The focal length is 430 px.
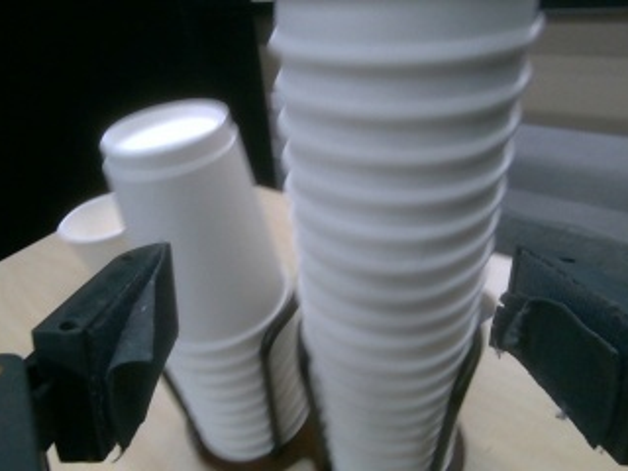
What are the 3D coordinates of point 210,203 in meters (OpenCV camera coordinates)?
(-0.048, -0.015, 0.199)

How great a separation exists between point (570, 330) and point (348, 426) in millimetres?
184

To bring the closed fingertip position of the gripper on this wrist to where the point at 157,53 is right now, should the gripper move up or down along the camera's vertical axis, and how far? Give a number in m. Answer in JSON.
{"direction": "up", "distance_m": 0.460}

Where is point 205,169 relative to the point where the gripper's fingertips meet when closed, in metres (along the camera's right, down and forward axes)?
(-0.054, -0.036, 0.079)

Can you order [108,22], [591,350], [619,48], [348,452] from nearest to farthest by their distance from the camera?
[591,350]
[348,452]
[108,22]
[619,48]

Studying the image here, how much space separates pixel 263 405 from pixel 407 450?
9.1cm

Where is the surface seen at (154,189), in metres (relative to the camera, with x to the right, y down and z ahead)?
(-0.071, -0.021, 0.188)

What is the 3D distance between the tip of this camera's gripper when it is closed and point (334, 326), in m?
0.09

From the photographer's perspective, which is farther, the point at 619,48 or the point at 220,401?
the point at 619,48

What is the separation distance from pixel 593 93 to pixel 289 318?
143.4 centimetres

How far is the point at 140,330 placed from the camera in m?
0.07

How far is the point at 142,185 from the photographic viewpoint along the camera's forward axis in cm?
18.7

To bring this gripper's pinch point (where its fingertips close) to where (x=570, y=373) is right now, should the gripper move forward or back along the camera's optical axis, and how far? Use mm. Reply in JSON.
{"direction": "back", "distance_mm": 35}

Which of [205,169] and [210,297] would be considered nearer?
[205,169]

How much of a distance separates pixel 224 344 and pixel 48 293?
0.37 metres

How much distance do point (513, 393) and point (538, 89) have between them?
1324 mm

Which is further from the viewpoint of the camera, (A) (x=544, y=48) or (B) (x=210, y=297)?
(A) (x=544, y=48)

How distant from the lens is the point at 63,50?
85.8 centimetres

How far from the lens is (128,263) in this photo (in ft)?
0.27

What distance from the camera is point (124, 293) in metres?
0.07

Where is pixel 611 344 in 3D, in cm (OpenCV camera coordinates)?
(4.8, 1.8, 7.0)

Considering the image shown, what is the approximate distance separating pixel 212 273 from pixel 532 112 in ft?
4.89

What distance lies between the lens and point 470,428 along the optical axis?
0.31m

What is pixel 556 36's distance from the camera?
127.3 cm

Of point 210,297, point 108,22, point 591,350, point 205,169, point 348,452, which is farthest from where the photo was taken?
point 108,22

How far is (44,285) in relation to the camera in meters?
0.51

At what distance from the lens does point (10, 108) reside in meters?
0.80
